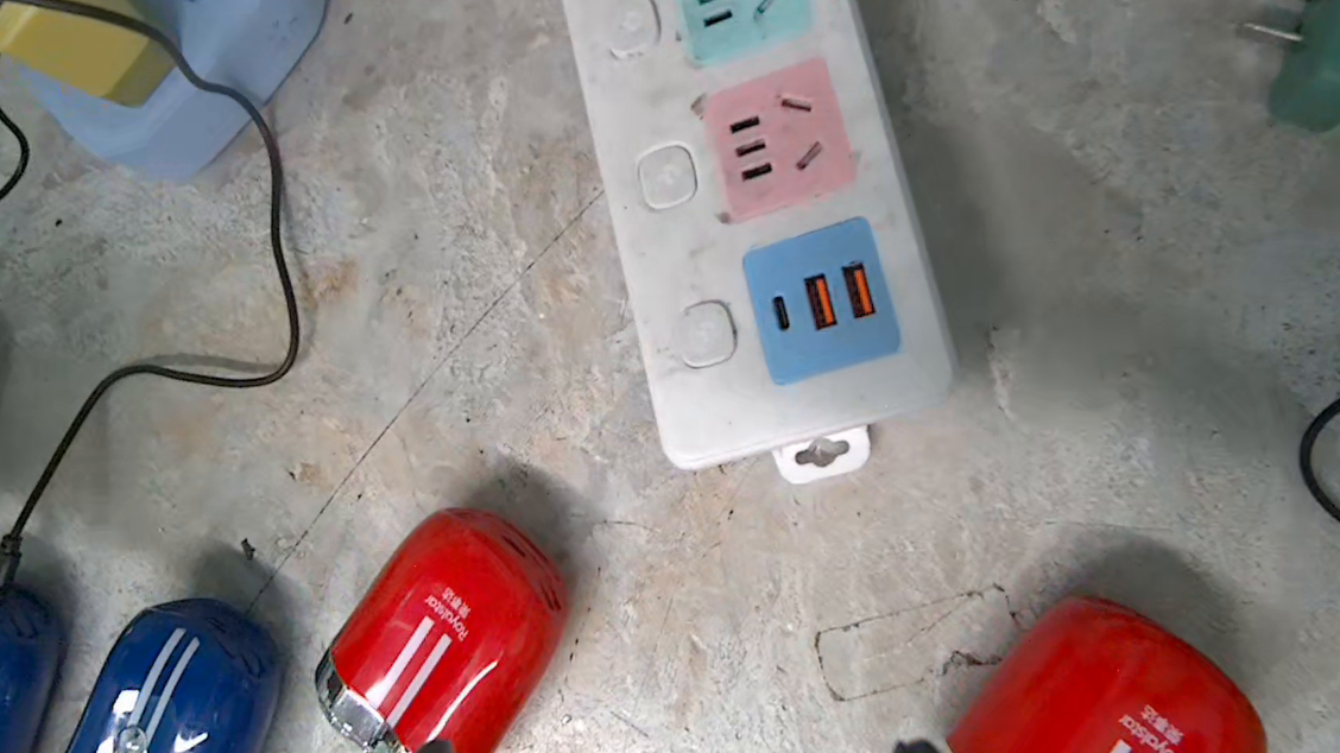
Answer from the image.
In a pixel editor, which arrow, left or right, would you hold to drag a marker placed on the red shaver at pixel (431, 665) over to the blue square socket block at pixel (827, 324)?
right
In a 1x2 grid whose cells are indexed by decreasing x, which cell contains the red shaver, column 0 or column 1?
column 1
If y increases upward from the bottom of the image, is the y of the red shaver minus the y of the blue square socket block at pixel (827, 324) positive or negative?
negative
